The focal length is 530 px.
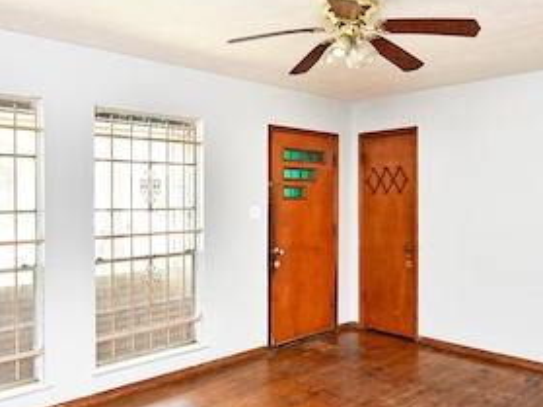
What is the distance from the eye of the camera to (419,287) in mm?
5204

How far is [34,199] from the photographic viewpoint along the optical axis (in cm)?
358

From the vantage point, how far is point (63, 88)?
11.8 feet

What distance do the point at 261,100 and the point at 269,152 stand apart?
0.48 meters

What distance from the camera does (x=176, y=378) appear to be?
4212mm

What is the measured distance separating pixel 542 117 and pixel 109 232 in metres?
3.58

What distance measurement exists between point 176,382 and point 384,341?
2159mm

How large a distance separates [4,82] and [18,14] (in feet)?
1.61

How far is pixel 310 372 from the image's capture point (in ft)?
14.4

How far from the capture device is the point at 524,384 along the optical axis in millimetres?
4109

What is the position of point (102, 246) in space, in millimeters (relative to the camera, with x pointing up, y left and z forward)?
(-316, 1241, 3937)

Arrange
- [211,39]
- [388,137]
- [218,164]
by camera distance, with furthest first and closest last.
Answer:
[388,137] → [218,164] → [211,39]

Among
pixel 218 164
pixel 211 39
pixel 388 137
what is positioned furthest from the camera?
pixel 388 137

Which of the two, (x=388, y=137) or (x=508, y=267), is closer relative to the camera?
(x=508, y=267)

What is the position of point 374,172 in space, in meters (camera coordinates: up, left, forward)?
(0.33, -1.10, 5.65)

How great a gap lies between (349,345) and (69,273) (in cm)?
276

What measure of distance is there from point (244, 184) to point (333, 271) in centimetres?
155

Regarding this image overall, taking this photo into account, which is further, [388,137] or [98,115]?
[388,137]

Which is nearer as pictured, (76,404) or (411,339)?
(76,404)

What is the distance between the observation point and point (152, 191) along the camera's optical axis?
424cm

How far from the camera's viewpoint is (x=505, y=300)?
4618 millimetres

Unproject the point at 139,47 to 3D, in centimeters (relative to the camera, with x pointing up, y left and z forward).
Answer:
(108, 92, 372)

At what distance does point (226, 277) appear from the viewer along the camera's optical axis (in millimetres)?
4632
